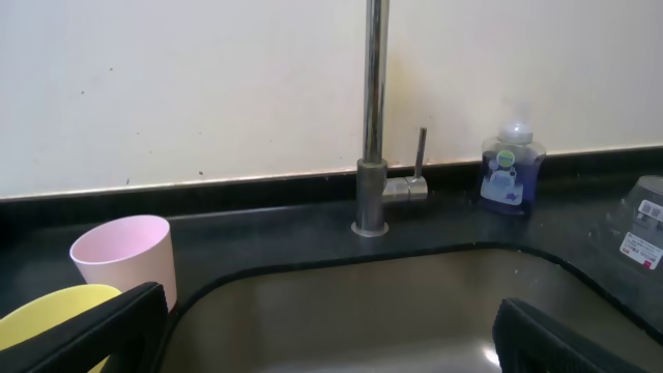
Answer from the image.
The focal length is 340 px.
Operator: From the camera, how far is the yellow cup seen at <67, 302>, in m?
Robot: 0.236 m
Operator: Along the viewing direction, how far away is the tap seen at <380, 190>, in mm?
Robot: 406 mm
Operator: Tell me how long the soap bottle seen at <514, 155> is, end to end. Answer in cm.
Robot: 13.2 cm
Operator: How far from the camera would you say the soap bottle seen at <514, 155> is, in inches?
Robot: 17.8 in
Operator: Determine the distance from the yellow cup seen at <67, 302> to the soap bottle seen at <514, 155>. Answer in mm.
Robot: 497 mm
